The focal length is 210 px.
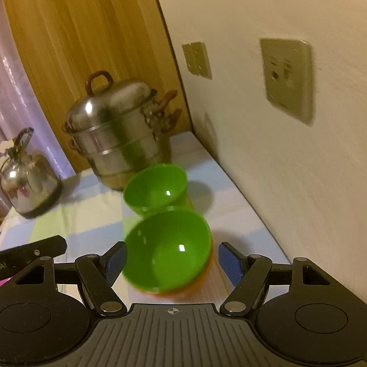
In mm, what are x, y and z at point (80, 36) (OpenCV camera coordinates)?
(-330, -498, 515)

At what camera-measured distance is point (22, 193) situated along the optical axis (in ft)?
1.869

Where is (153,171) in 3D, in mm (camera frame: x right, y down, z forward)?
(-73, -31, 523)

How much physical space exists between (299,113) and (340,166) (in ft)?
0.249

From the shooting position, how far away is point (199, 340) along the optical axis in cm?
4.2

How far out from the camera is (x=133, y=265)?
1.051ft

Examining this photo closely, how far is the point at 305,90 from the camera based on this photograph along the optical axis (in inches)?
7.02

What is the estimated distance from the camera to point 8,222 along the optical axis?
63.9 centimetres

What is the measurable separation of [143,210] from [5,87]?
5.533ft

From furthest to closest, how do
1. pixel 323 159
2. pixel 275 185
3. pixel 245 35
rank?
pixel 275 185 > pixel 245 35 > pixel 323 159

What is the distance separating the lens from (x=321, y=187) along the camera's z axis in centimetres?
21.0

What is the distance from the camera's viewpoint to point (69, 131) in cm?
50.8

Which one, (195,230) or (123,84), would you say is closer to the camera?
(195,230)

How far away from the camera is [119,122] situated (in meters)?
0.479

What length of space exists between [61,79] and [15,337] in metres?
0.777

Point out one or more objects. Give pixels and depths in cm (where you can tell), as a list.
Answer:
- wall [328, 198]: 20.1 cm
- orange bowl [187, 292]

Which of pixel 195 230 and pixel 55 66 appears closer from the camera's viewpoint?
pixel 195 230

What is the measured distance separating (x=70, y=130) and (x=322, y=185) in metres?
0.576
